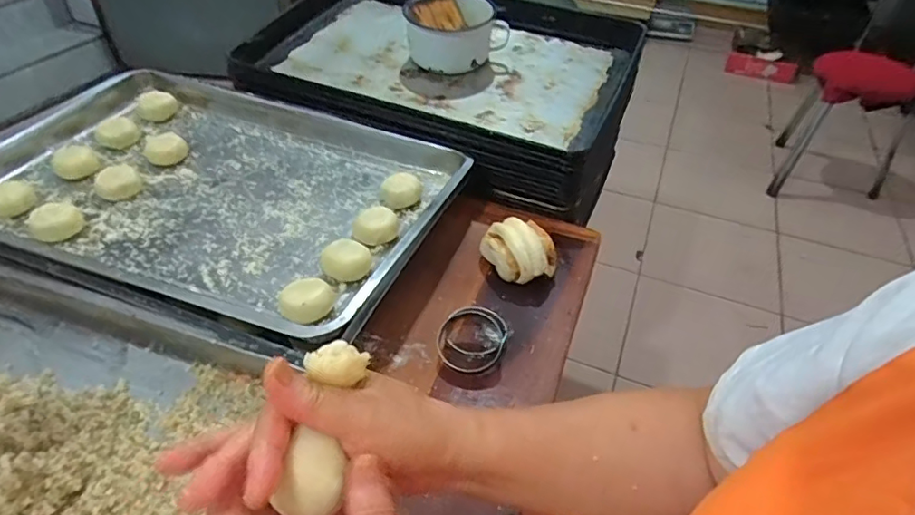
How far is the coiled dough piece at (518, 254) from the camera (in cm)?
68.0
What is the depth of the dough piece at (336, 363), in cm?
29.5
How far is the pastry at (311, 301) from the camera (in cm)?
56.6
